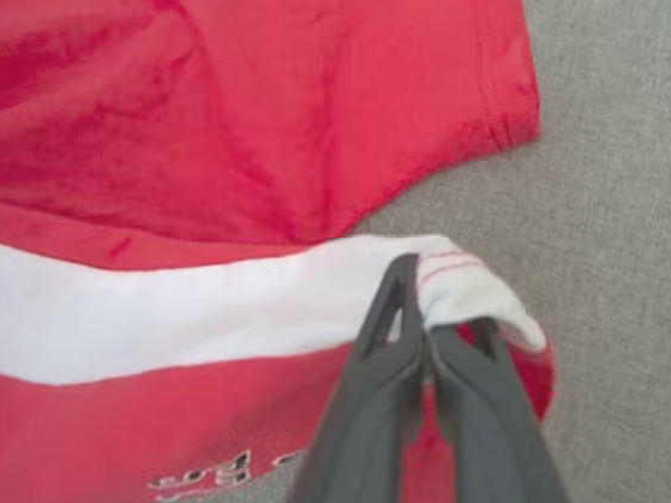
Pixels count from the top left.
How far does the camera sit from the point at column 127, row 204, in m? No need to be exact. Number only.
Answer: 0.24
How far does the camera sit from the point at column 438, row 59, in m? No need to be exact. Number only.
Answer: 0.22
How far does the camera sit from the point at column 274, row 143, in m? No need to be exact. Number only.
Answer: 0.23
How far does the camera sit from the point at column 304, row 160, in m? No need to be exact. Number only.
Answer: 0.23
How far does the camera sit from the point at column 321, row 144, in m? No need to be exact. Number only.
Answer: 0.23
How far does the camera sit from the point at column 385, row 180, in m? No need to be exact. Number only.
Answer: 0.22
